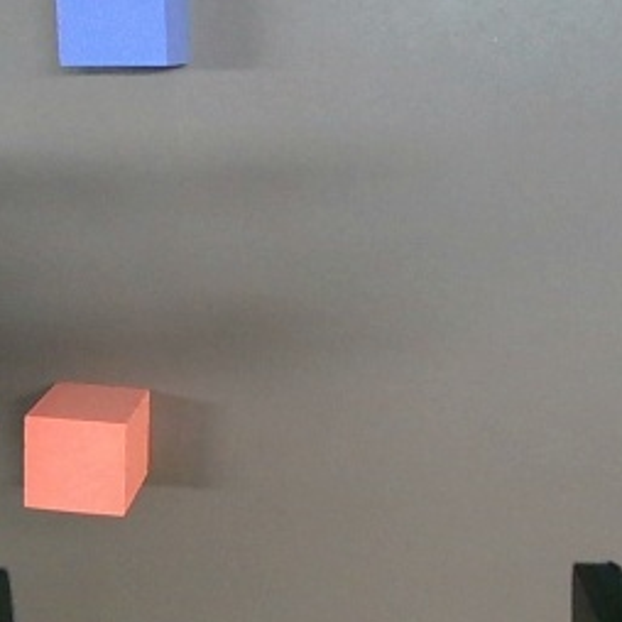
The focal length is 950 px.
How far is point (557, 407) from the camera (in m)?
0.613
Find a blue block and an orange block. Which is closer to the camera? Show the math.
Blue block: at (118, 1), depth ≈ 50.8 cm
Orange block: at (86, 429), depth ≈ 56.3 cm
Compare the depths: 50.8 < 56.3
Closer: blue block
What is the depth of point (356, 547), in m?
0.639
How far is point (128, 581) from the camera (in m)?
0.650
